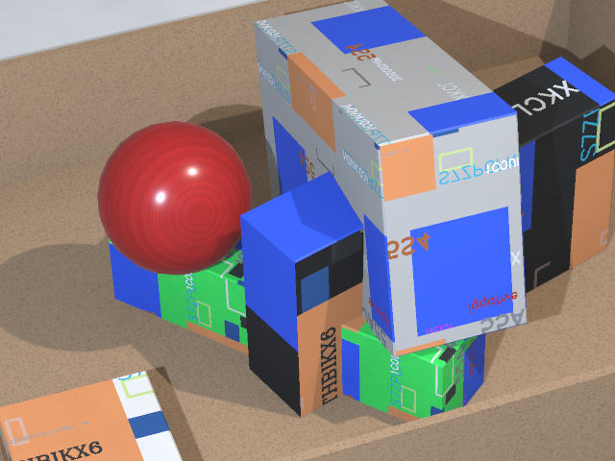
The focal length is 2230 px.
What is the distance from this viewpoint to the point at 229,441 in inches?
38.45

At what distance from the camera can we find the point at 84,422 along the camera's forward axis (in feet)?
3.114

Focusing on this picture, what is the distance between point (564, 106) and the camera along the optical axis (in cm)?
100.0

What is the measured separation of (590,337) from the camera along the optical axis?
102.0 cm

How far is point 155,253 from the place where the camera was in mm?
961

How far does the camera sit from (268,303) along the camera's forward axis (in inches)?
37.94

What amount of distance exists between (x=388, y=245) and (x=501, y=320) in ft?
0.225

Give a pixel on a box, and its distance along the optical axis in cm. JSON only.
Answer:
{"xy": [401, 166], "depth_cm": 90.6}

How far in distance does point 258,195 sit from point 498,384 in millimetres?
175

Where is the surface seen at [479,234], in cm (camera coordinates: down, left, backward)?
(0.2, -7.2, -93.3)

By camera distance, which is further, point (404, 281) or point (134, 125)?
point (134, 125)

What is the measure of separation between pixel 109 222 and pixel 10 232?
13.4cm

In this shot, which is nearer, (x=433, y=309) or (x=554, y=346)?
(x=433, y=309)

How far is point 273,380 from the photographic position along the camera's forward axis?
0.993 meters

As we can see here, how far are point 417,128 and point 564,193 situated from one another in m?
0.134

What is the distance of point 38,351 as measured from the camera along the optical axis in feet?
3.354

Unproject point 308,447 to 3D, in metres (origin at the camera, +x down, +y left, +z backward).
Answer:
(0.095, -0.001, -0.973)

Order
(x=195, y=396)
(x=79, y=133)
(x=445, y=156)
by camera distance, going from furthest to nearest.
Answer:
(x=79, y=133)
(x=195, y=396)
(x=445, y=156)
